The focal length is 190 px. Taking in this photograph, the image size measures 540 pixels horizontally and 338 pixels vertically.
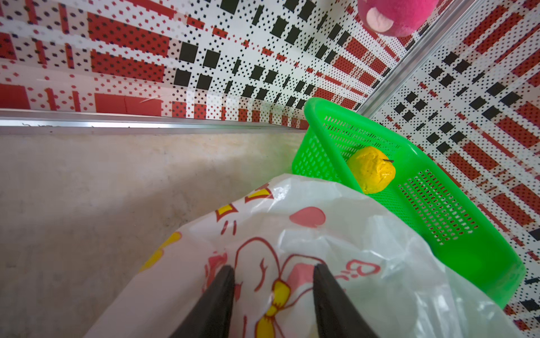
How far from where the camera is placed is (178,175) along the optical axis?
7.89 inches

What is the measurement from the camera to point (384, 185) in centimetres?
33.0

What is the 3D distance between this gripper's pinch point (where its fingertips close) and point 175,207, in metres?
0.123

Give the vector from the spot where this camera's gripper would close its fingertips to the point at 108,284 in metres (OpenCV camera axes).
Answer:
(-0.108, 0.022, 0.029)

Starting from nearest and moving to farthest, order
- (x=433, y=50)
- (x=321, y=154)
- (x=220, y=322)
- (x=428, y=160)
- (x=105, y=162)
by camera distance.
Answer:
(x=220, y=322) → (x=105, y=162) → (x=321, y=154) → (x=428, y=160) → (x=433, y=50)

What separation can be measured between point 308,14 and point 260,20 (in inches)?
3.04

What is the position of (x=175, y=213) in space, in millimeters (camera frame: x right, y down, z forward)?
(-89, 40, 174)

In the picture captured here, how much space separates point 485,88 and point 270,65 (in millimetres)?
480

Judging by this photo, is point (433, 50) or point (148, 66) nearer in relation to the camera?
point (148, 66)

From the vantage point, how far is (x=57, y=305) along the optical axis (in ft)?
0.357

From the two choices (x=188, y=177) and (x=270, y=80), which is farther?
(x=270, y=80)

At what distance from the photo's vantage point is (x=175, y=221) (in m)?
0.169

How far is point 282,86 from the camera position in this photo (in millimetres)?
361

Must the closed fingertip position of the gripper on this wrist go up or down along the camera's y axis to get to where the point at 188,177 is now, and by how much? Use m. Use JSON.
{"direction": "up", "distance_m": 0.040}

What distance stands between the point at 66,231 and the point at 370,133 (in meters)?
0.412

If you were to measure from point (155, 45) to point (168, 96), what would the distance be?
6.4cm

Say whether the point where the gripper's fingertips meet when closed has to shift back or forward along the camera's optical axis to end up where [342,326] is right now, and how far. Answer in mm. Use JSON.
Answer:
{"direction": "back", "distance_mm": 35}

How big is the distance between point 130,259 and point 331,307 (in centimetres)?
14.4

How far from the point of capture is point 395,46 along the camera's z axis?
431 millimetres

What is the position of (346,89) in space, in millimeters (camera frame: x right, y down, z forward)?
(185, -178, 470)

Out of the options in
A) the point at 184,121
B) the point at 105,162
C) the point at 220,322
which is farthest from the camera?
the point at 184,121

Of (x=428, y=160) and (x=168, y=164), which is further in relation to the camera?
(x=428, y=160)

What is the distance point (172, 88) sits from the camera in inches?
10.07

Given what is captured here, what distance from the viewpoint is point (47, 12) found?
15.3 cm

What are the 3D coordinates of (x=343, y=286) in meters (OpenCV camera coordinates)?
(0.036, 0.056, 0.095)

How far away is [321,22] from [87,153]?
337 millimetres

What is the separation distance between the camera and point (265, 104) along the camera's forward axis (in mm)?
376
